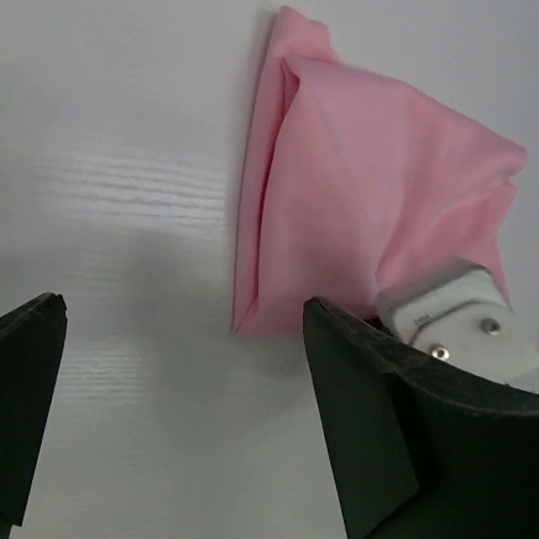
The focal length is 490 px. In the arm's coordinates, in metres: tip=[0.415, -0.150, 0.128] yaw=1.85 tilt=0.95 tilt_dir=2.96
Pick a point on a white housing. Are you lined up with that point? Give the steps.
White housing: pixel (459, 322)
Spot straight below the gripper: (76, 268)
Gap right in the picture ≈ 0.090 m
Gap up in the picture ≈ -0.011 m
Picture right, in the arm's axes = (cos(yaw), sin(yaw)) = (cos(1.85), sin(1.85)) = (-0.276, 0.961)
Picture up, in the arm's axes = (-sin(yaw), cos(yaw)) = (-0.961, -0.276)
Move = gap right × picture right + gap up × picture up = 0.090 × (-0.276, 0.961) + (-0.011) × (-0.961, -0.276) = (-0.014, 0.090) m
Target = tip + move = (0.415, -0.150) + (-0.014, 0.090) = (0.401, -0.060) m
Length of the move = √((-0.014)² + 0.090²) = 0.091 m
Lined up (within 0.02 m)? 0.091 ≥ 0.02, so no
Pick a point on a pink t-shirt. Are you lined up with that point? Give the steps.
Pink t-shirt: pixel (360, 205)
Spot straight below the gripper: (76, 268)
Gap right in the picture ≈ 0.169 m
Gap up in the picture ≈ 0.032 m
Picture right, in the arm's axes = (cos(yaw), sin(yaw)) = (cos(1.85), sin(1.85)) = (-0.276, 0.961)
Picture up, in the arm's axes = (-sin(yaw), cos(yaw)) = (-0.961, -0.276)
Move = gap right × picture right + gap up × picture up = 0.169 × (-0.276, 0.961) + 0.032 × (-0.961, -0.276) = (-0.077, 0.154) m
Target = tip + move = (0.415, -0.150) + (-0.077, 0.154) = (0.338, 0.004) m
Length of the move = √((-0.077)² + 0.154²) = 0.172 m
Lined up (within 0.02 m)? 0.172 ≥ 0.02, so no
